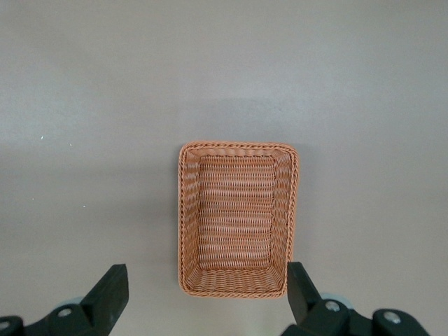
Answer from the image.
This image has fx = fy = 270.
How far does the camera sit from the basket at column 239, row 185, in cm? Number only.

60.7

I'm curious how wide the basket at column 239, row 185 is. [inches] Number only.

9.4

